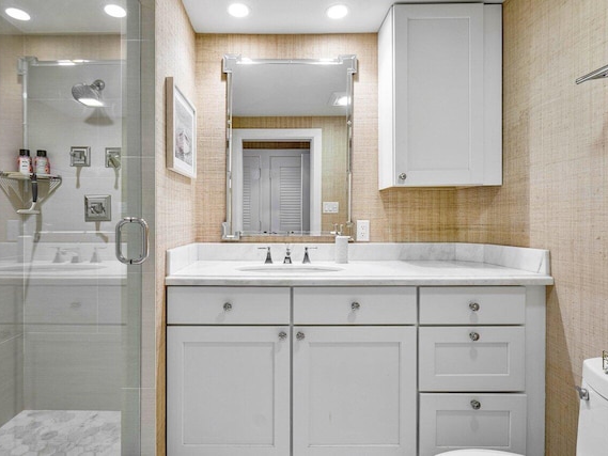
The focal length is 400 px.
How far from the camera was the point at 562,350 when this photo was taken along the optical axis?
1.63 metres

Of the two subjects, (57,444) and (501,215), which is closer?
(57,444)

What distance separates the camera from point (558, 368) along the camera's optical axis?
1.65 m

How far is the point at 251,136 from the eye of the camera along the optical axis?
7.37ft

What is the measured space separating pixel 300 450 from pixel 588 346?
1167 millimetres

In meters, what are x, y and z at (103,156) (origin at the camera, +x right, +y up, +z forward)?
(-0.65, 0.23, 1.29)

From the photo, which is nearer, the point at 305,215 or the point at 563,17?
the point at 563,17

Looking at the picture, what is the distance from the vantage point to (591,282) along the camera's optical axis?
149 cm

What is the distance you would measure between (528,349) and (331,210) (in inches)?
45.0

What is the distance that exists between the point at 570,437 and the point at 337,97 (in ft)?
6.18

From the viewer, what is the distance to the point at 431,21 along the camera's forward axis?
199 centimetres

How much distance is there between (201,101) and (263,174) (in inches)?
21.4

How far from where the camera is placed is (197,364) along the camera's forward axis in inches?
65.0

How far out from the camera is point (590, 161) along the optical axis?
149 centimetres

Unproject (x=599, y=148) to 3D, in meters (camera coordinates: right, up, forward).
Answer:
(1.04, 0.28, 1.44)

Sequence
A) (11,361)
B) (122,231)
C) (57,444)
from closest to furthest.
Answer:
1. (11,361)
2. (57,444)
3. (122,231)

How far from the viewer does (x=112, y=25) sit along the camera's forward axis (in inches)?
52.5

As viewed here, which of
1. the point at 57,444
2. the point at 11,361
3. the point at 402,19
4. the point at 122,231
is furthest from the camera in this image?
the point at 402,19

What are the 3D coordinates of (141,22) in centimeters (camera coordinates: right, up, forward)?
(-62, 79, 154)

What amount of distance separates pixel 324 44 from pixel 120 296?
5.67 feet

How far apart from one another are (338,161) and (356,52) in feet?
2.06

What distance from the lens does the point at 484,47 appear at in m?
2.02

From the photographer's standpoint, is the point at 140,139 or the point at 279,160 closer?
the point at 140,139
